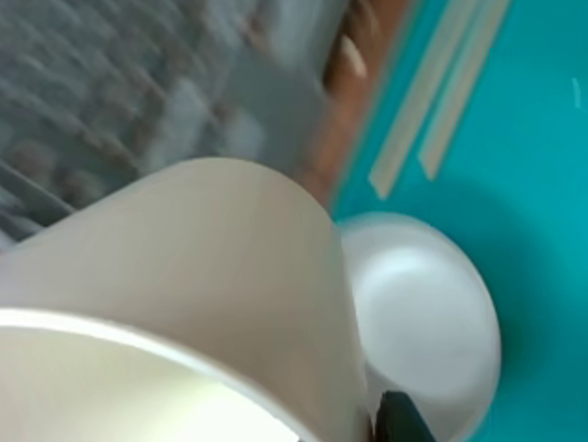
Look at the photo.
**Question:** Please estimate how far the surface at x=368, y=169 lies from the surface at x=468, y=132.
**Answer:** 6.4 centimetres

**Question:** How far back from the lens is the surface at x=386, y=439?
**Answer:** 7.6 centimetres

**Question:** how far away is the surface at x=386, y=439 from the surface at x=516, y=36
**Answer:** 30.7 centimetres

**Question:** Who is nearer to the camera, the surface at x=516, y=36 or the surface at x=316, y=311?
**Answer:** the surface at x=316, y=311

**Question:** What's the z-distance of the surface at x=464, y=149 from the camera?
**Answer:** 33.7 centimetres

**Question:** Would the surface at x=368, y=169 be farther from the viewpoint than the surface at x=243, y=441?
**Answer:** yep

